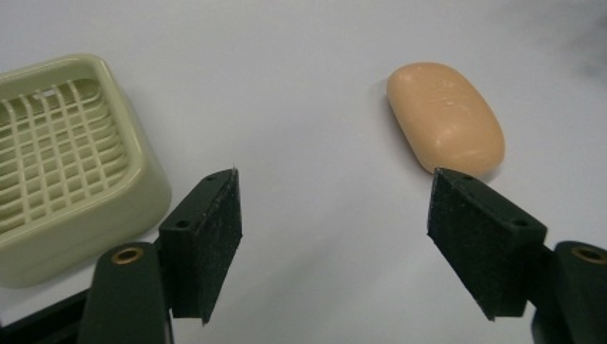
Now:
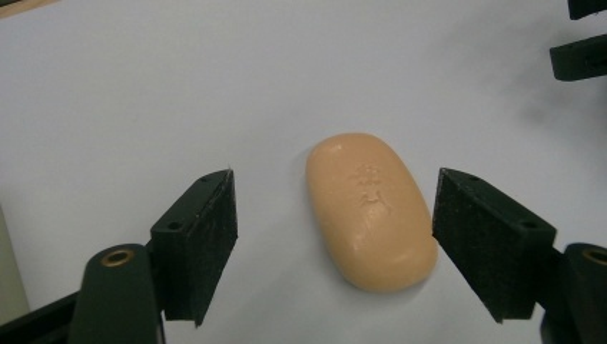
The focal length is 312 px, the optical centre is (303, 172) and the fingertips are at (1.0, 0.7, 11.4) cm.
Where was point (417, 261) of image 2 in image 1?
[489, 153]
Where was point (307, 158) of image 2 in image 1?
[386, 79]
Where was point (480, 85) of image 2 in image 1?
[536, 44]
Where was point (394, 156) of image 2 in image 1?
[465, 80]
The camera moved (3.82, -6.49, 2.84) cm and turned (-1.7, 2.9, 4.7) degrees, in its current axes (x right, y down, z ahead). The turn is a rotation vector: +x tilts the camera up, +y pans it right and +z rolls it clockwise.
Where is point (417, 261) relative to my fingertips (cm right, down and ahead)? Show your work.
Match in image 1: (489, 153)
Lens distortion: small
Without the rotation = (489, 153) rotated by (1.7, -2.9, -4.7) degrees = (466, 130)
Shift in y = 130 - 261 = -131 px
Pixels from centre = 130 - 172 = -42 px
Depth = (focal length * move down - pixels from centre * move ahead) / shift = (312 * (-6.49) - (-42) * 2.84) / (-131) = (-2024.88 - (-119.28)) / (-131) = -1905.6 / (-131) = 14.5 cm
Right of the camera = (x - centre x) * depth / focal length = (417 - 303) * 14.5 / 312 = 5.3 cm
Down from the camera = (y - centre y) * depth / focal length = (261 - 172) * 14.5 / 312 = 4.1 cm
From the fingertips = (right, down, depth) - fingertips = (5.3, 4.1, 14.5) - (1.0, 0.7, 11.4) = (4.3, 3.4, 3.1) cm
Would the fingertips close on that exact spot? no
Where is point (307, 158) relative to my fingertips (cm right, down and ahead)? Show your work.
Match in image 1: (386, 79)
Lens distortion: small
Without the rotation = (386, 79) rotated by (1.7, -2.9, -4.7) degrees = (362, 64)
Shift in y = 64 - 158 = -94 px
Pixels from centre = 64 - 172 = -108 px
Depth = (focal length * move down - pixels from centre * move ahead) / shift = (312 * (-6.49) - (-108) * 2.84) / (-94) = (-2024.88 - (-306.72)) / (-94) = -1718.16 / (-94) = 18.3 cm
Right of the camera = (x - centre x) * depth / focal length = (307 - 303) * 18.3 / 312 = 0.2 cm
Down from the camera = (y - centre y) * depth / focal length = (158 - 172) * 18.3 / 312 = -0.8 cm
From the fingertips = (right, down, depth) - fingertips = (0.2, -0.8, 18.3) - (1.0, 0.7, 11.4) = (-0.8, -1.5, 6.9) cm
Would the fingertips close on that exact spot? no
